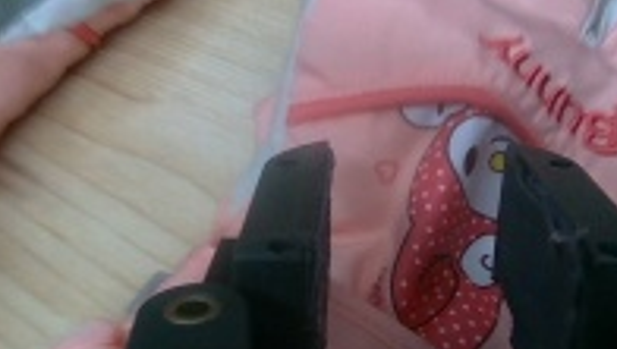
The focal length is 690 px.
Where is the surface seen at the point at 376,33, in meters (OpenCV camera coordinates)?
(0.012, -0.025, 0.122)

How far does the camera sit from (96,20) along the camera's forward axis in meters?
0.187

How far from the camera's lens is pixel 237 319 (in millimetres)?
69

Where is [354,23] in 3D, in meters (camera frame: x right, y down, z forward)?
(0.008, -0.027, 0.123)

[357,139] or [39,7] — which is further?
[39,7]

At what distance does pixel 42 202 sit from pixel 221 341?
0.130 m

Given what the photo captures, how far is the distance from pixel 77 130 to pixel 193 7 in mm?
49

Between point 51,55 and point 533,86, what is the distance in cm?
12.6

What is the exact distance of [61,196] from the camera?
0.180 meters

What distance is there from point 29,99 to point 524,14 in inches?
5.09

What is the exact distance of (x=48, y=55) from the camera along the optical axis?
18.3 centimetres

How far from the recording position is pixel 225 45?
0.193m

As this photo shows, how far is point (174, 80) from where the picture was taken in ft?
0.627

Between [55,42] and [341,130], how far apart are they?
10.1 cm

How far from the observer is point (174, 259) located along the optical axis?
0.546ft

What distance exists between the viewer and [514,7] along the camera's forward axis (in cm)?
13.0

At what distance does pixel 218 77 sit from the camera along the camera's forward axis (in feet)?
0.620

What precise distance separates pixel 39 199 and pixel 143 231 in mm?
31

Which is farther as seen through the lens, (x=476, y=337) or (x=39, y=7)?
(x=39, y=7)

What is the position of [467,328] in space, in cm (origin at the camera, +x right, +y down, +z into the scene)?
(2.5, 2.4, 10.4)
